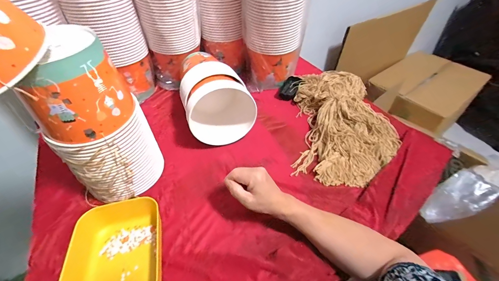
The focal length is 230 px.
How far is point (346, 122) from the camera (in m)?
0.601
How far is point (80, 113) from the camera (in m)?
0.385
